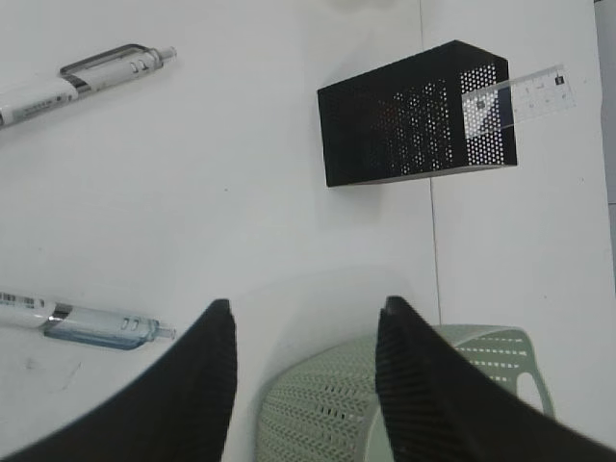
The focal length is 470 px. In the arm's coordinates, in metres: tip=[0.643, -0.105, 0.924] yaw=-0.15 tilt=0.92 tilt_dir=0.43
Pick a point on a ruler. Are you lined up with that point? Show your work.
Ruler: at (540, 93)
Spot straight below the gripper: (67, 275)
Gap right in the picture ≈ 0.238 m
Gap up in the picture ≈ 0.105 m
Picture right, in the arm's axes = (cos(yaw), sin(yaw)) = (cos(-0.15), sin(-0.15)) = (0.989, -0.149)
Picture up, in the arm's axes = (-sin(yaw), cos(yaw)) = (0.149, 0.989)
Move = gap right × picture right + gap up × picture up = 0.238 × (0.989, -0.149) + 0.105 × (0.149, 0.989) = (0.251, 0.068) m
Target = tip + move = (0.643, -0.105) + (0.251, 0.068) = (0.894, -0.037) m
Length of the move = √(0.251² + 0.068²) = 0.260 m
Lined up (within 0.02 m)? 0.260 ≥ 0.02, so no
